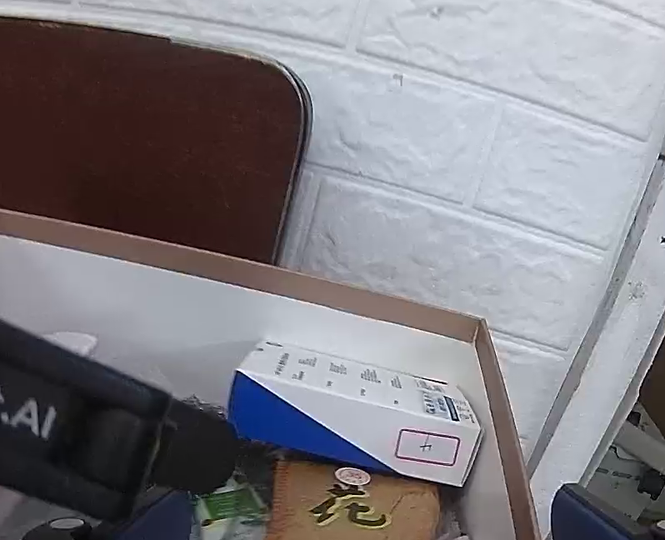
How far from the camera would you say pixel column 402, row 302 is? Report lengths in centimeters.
Approximately 33.0 cm.
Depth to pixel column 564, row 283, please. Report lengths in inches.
Its depth is about 15.0 in.
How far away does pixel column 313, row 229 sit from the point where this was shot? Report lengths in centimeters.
Roughly 40.0 cm.
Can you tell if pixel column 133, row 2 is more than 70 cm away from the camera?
No.
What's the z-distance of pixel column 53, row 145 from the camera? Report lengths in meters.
Close to 0.362 m.
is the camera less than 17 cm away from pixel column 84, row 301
No.
